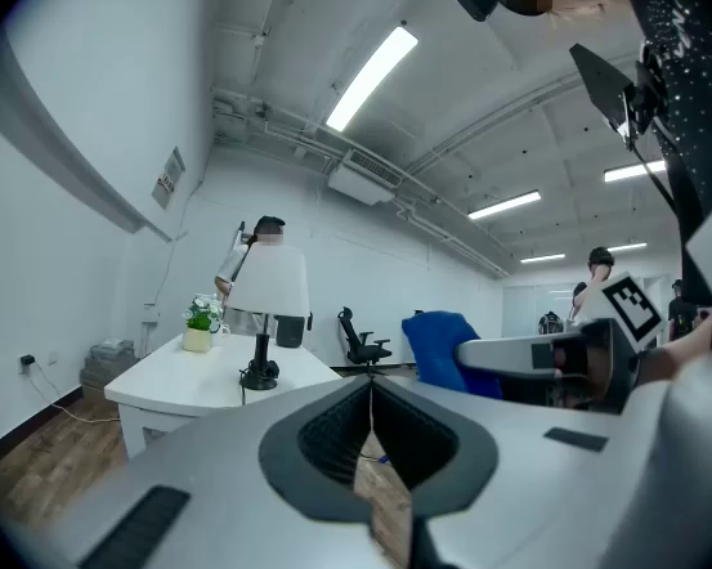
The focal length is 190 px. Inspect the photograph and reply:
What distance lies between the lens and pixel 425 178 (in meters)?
3.33

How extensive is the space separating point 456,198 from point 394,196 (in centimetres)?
181.6

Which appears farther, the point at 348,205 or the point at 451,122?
the point at 348,205

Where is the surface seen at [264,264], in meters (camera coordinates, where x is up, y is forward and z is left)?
(0.046, 0.439, 0.216)

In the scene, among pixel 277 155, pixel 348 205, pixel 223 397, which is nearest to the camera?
pixel 223 397

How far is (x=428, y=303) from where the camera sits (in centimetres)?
410.5

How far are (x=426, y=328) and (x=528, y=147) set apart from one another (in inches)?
151.51

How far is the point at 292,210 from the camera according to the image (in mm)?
2822

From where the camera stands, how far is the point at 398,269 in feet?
12.25

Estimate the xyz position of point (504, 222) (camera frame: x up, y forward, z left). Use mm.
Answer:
(1592, 4041, -3763)

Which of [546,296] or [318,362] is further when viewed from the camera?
[546,296]

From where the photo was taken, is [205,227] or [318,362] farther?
[205,227]

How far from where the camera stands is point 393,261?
144.65 inches

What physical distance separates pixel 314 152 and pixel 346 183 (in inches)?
27.21

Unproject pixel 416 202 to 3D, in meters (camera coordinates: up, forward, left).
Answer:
(1.632, 3.566, -1.191)

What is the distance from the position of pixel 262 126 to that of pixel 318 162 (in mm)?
1105

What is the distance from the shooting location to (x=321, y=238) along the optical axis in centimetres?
302.6

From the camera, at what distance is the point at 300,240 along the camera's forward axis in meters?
2.88

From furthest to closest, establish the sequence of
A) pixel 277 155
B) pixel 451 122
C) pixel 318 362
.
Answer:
pixel 277 155 → pixel 451 122 → pixel 318 362

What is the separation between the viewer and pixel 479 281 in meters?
5.33

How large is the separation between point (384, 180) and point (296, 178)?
55.04 inches

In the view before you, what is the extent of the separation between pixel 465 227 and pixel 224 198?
16.566 ft

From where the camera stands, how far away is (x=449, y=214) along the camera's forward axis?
12.959ft
